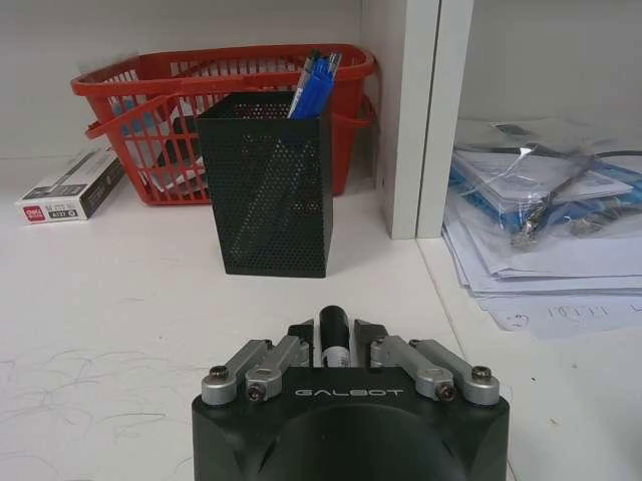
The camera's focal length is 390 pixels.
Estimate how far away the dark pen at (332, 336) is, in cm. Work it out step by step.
True size ≈ 1.6 cm
Opposite edges: (320, 337), (350, 336)
Apparent size = √((350 - 320)² + (337 - 336)²) = 30 px
Depth = focal length × true size / apparent size = 390 × 1.6 / 30 = 20.8 cm
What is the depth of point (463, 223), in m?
0.293
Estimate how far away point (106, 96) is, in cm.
29.6
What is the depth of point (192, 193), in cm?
36.0
